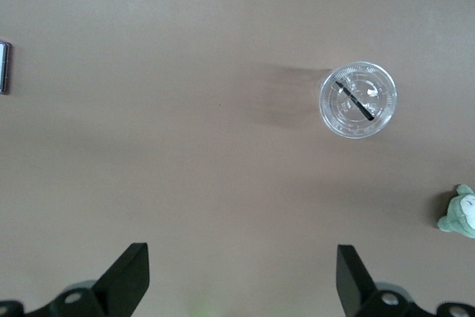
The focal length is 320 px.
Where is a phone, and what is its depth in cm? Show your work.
Pixel: (4, 66)
Endpoints: (5, 41), (5, 94)
Size in the image = 94 - 41 = 53 px
True size ~ 8.8 cm
Depth = focal length * true size / size in the image = 320 * 8.8 / 53 = 53.1 cm
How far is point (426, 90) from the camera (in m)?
0.543
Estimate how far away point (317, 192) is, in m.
0.591
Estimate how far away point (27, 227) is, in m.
0.610
